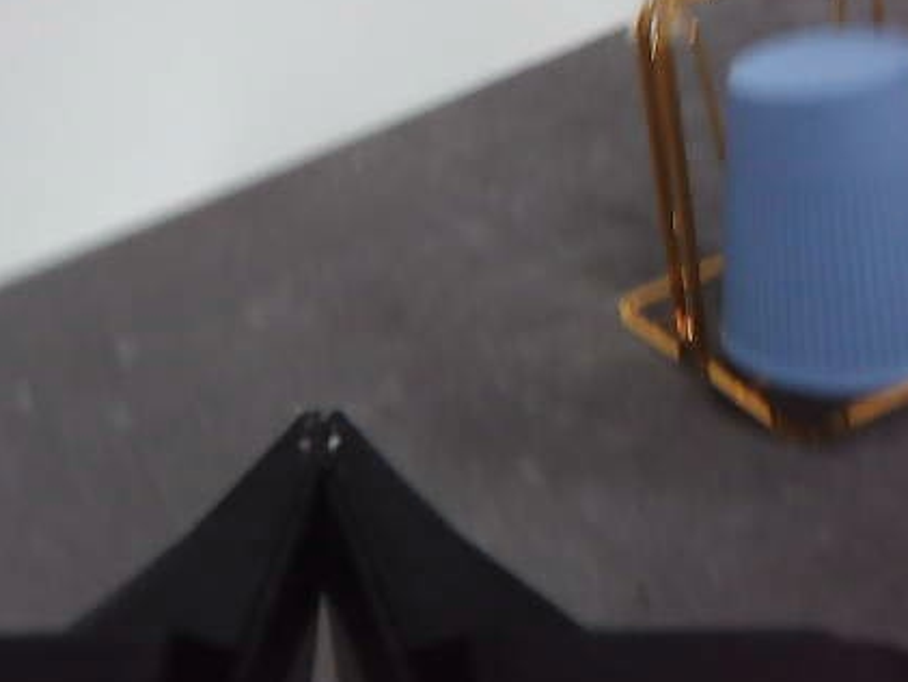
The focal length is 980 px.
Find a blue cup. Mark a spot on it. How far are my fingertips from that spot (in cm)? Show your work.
Where the fingertips would meet: at (319, 445), depth ≈ 13.3 cm
Blue cup: at (844, 290), depth ≈ 32.7 cm
Ahead = object depth - fingertip depth = 32.7 - 13.3 = 19.4 cm
Right of the fingertips ≈ 17.4 cm
Down from the fingertips ≈ -1.3 cm
Distance = √(ahead² + right² + down²) = √(19.4² + 17.4² + (-1.3)²) = 26.1 cm
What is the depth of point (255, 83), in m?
0.766
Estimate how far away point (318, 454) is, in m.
0.115
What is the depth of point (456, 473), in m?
0.418
